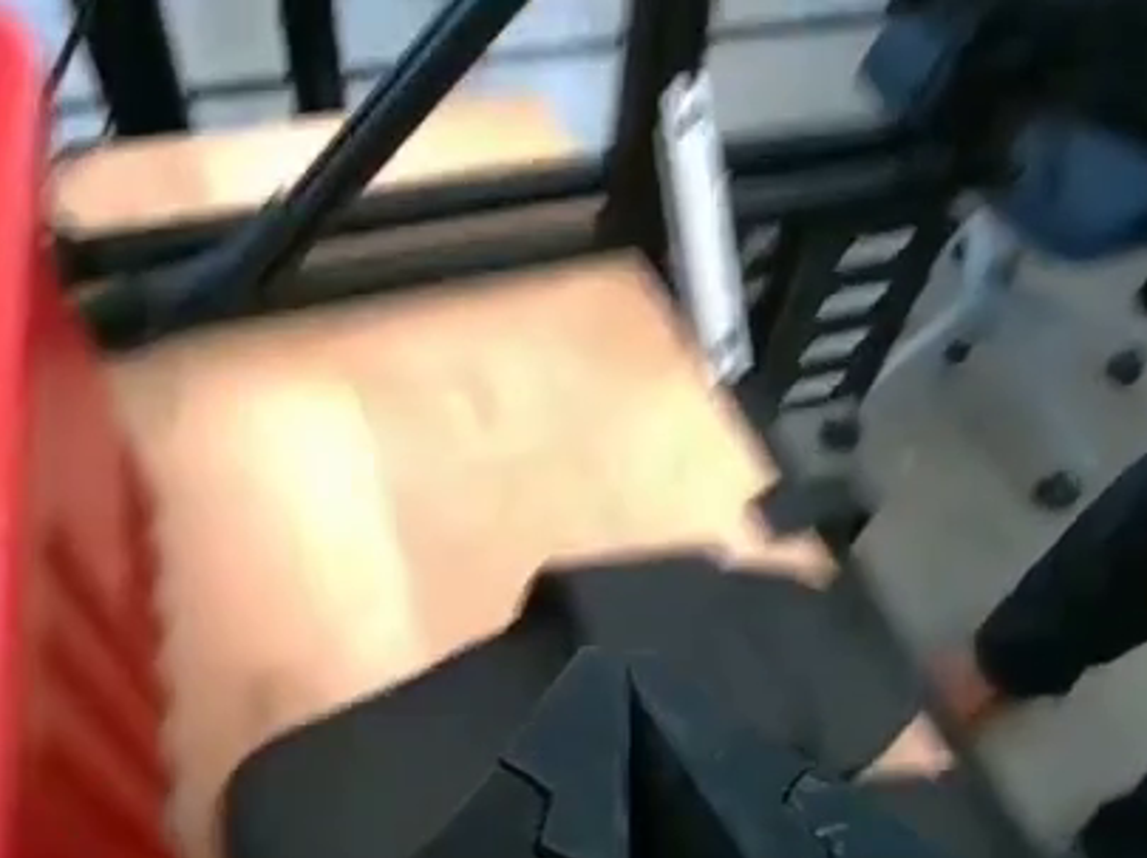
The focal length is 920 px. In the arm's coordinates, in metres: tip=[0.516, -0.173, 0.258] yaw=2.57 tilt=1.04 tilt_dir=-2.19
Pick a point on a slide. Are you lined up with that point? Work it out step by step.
Slide: pixel (392, 765)
Going straight down, the gripper lands: below the image
Error right in the image ≈ -0.047 m
Error up in the image ≈ 0.088 m
Image right, in the arm's axes = (cos(yaw), sin(yaw)) = (cos(2.57), sin(2.57)) = (-0.841, 0.541)
Image up, in the arm's axes = (-sin(yaw), cos(yaw)) = (-0.541, -0.841)
Move = error right * image right + error up * image up = -0.047 * (-0.841, 0.541) + 0.088 * (-0.541, -0.841) = (-0.008, -0.099) m
Goal = tip + move = (0.516, -0.173) + (-0.008, -0.099) = (0.508, -0.272) m
Distance to move = sqrt((-0.008)^2 + (-0.099)^2) = 0.099 m
Lined up (within 0.02 m)? 0.099 >= 0.02, so no
